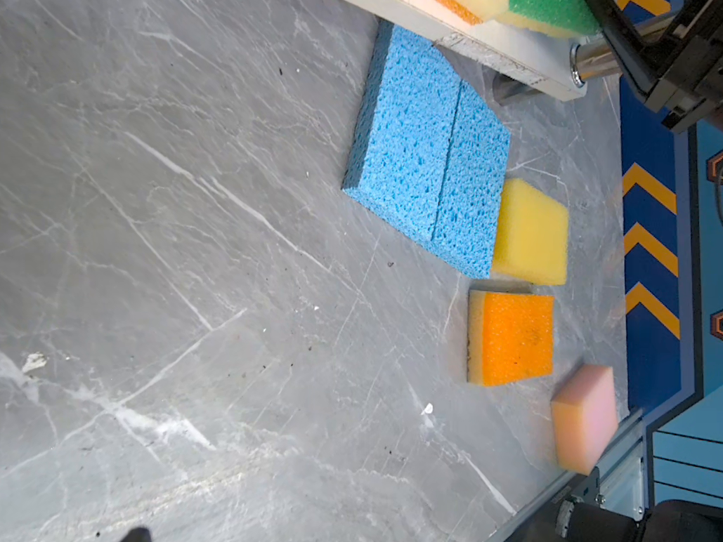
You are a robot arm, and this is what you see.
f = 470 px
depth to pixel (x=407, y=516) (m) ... 0.32
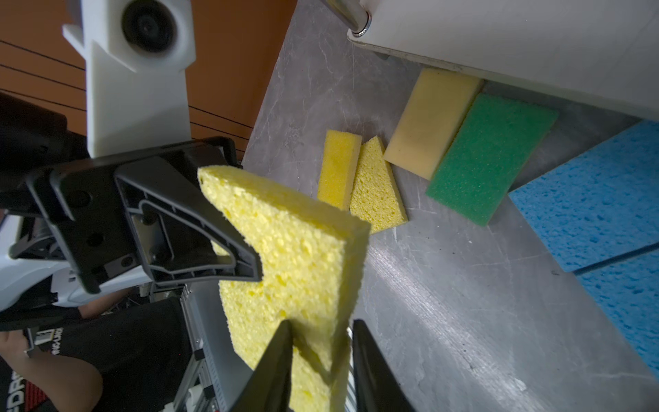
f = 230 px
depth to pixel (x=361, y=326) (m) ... 0.09
